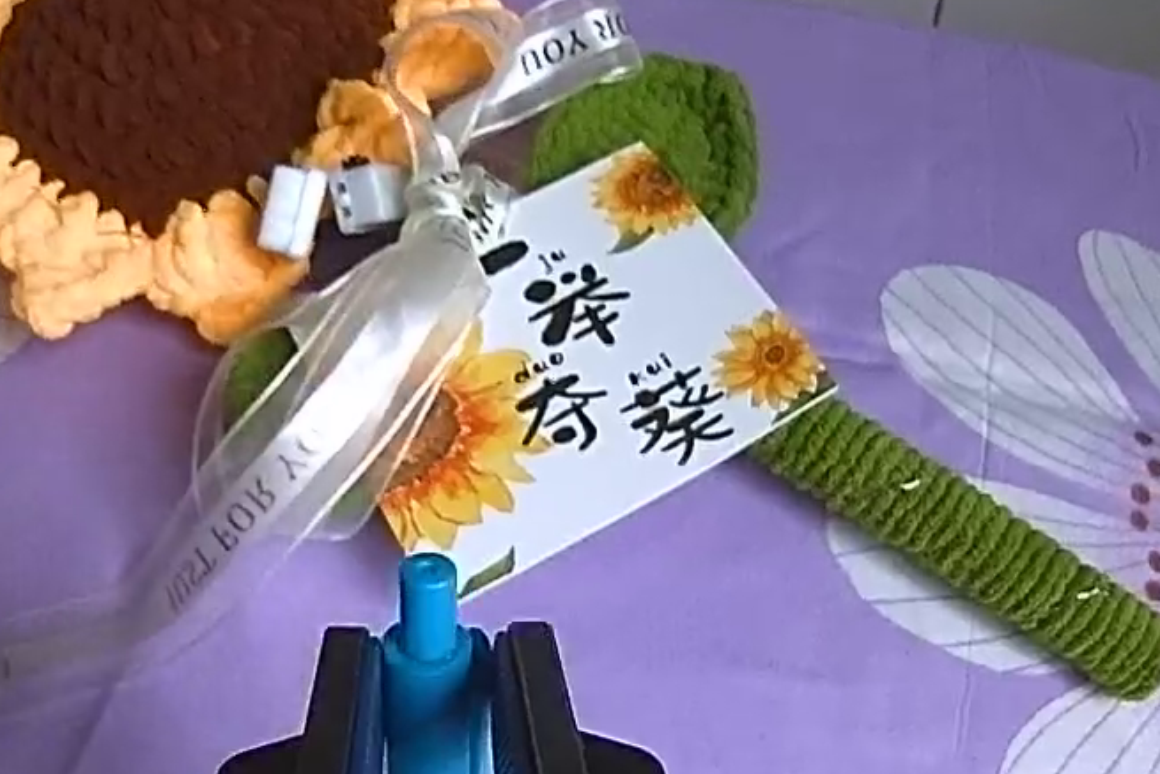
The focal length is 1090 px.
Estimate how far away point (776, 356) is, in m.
0.26
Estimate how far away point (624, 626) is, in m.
0.25
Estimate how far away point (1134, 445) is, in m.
0.26
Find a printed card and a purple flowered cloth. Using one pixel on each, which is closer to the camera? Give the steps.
Printed card: pixel (633, 356), depth ≈ 26.2 cm
Purple flowered cloth: pixel (1153, 309), depth ≈ 29.0 cm
Depths: 26.2 < 29.0
Answer: printed card
